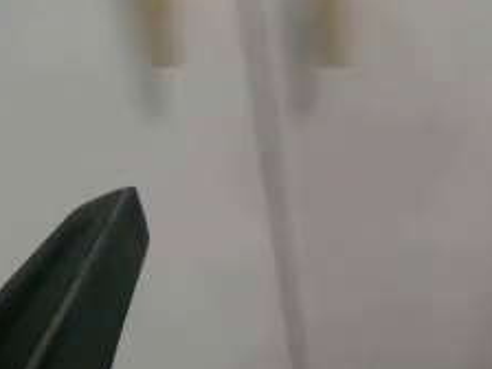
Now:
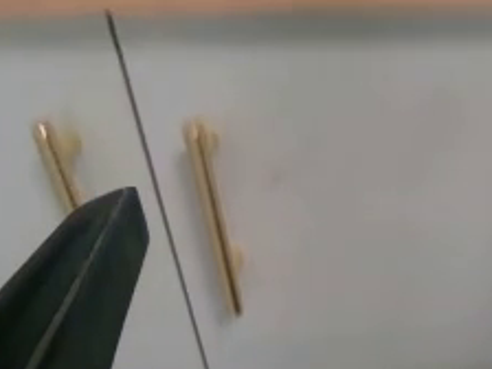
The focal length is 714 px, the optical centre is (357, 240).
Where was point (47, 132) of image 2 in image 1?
out of view
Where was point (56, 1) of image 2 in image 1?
out of view
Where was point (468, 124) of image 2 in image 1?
out of view
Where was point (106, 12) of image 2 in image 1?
out of view
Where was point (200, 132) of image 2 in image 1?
out of view
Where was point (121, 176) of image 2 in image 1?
out of view
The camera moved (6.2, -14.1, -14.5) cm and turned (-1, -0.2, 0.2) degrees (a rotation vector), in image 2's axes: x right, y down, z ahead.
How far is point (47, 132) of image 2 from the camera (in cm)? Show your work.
In image 1: out of view, so can't triangulate
Depth by eye ≈ 38.6 cm
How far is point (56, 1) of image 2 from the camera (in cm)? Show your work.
In image 1: out of view, so can't triangulate
Depth by eye ≈ 32.8 cm
